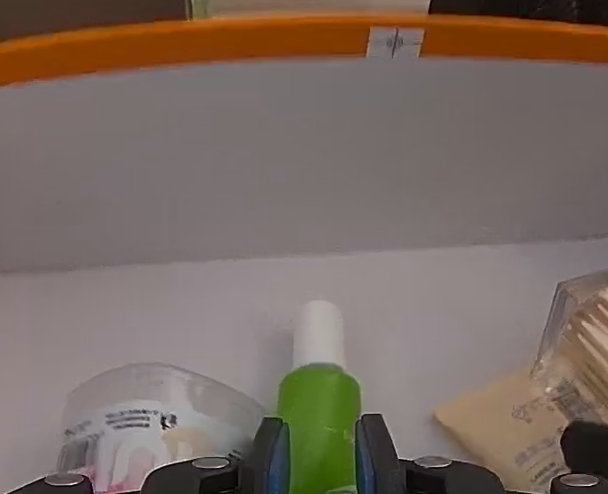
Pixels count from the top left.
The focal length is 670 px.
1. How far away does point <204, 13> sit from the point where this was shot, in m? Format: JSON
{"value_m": 0.262}
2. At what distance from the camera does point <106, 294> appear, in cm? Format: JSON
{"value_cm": 23.4}
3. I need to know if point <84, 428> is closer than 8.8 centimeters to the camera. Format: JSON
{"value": false}
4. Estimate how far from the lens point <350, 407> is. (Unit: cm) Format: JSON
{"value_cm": 18.5}
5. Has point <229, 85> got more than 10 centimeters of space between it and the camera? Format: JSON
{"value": true}
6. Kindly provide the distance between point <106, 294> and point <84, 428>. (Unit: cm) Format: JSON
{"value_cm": 8.3}
